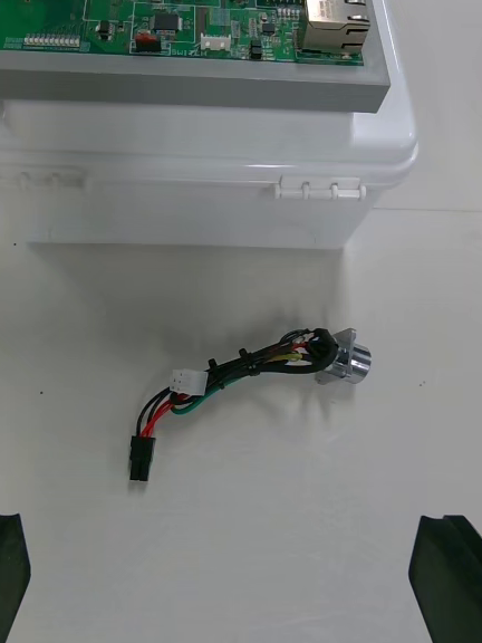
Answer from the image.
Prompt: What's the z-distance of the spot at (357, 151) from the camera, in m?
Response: 0.221 metres

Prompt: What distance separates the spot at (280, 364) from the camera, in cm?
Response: 26.7 centimetres

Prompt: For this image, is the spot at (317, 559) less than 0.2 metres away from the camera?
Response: no

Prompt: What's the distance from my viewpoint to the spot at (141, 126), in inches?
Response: 7.9 inches

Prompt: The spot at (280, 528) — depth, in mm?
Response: 263 millimetres

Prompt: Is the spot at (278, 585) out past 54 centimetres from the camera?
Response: no

